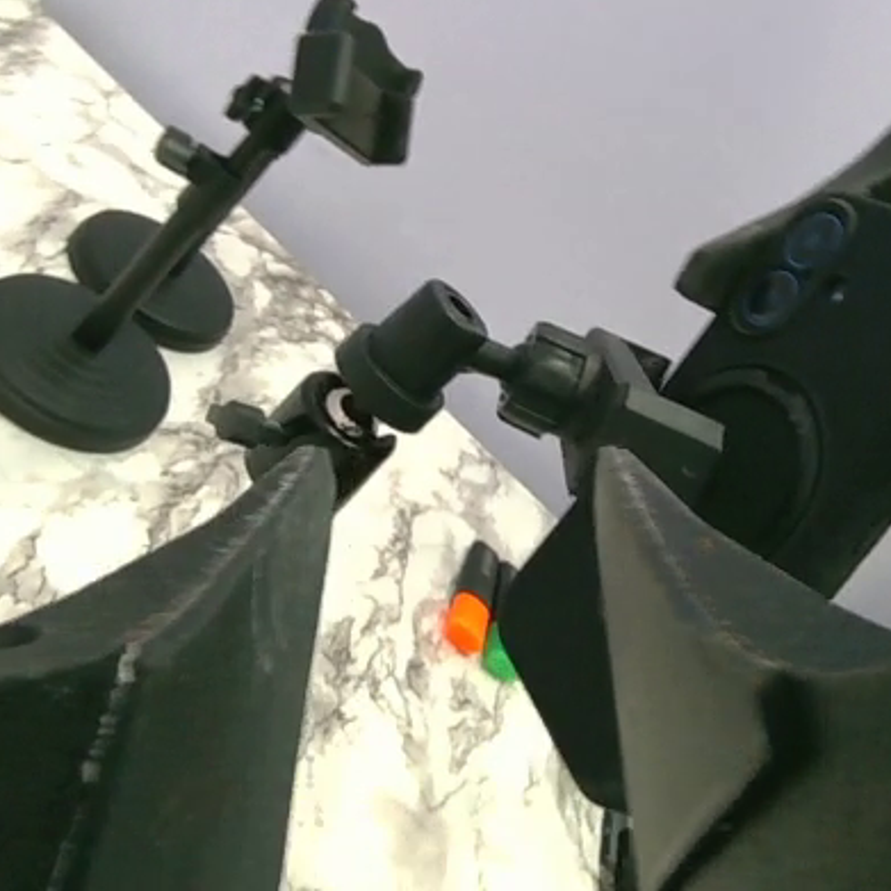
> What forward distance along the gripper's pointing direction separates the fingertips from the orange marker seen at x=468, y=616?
157 millimetres
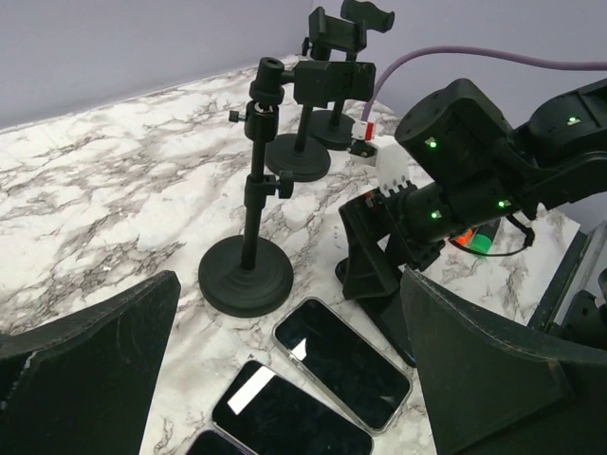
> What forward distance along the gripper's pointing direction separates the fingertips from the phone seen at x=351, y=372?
55 millimetres
